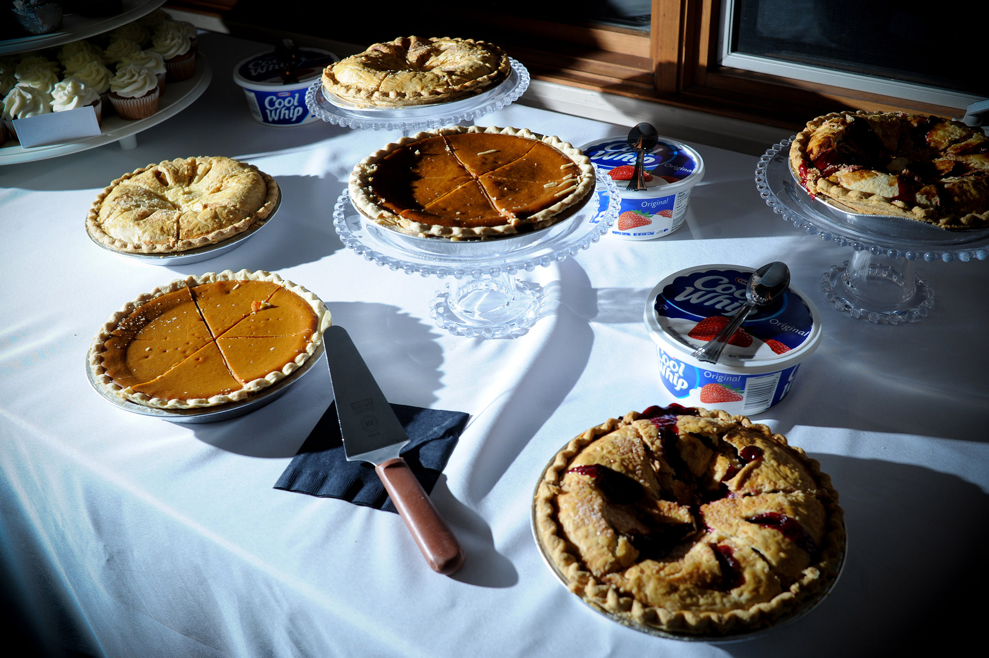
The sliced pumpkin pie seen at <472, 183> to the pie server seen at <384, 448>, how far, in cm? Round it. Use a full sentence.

The segment joining the sliced pumpkin pie seen at <472, 183> and the pie server seen at <384, 448> has a length of 31cm.

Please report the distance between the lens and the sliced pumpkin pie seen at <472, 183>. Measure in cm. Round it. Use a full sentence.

The range from the camera to the sliced pumpkin pie seen at <472, 183> is 88cm.

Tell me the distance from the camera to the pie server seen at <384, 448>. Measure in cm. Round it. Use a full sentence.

The z-distance from the camera to the pie server seen at <384, 448> is 72cm.

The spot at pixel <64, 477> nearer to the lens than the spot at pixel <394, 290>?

Yep

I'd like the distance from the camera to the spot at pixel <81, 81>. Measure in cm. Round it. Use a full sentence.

From the look of it, the spot at pixel <81, 81> is 118cm from the camera.

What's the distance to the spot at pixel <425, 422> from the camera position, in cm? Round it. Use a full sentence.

The camera depth at the spot at pixel <425, 422> is 80cm.

